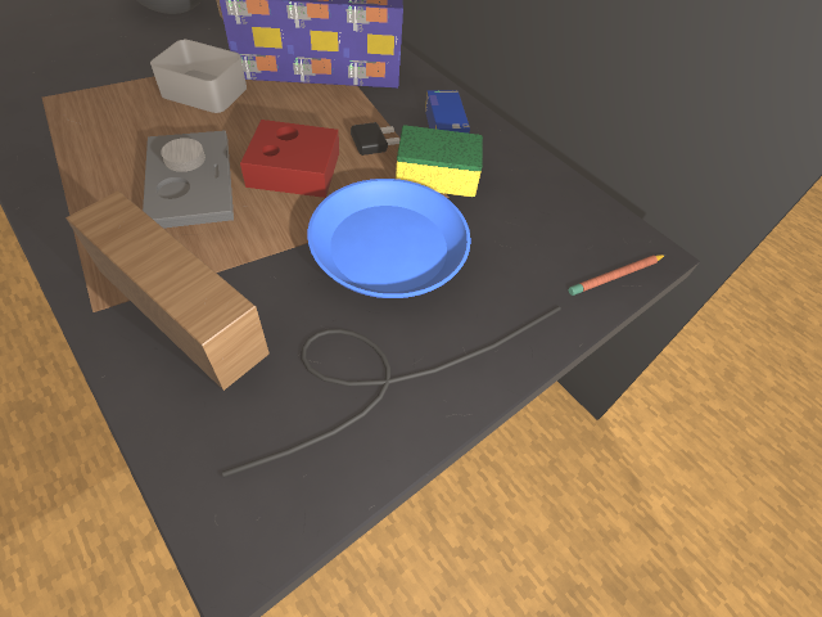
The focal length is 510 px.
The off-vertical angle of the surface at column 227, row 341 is 0°.
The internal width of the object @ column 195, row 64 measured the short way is 7 centimetres.
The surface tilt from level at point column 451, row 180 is 90°.
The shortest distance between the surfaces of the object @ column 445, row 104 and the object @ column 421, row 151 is 2 centimetres.
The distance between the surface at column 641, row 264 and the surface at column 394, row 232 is 25 centimetres.
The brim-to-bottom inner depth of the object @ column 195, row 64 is 4 centimetres.
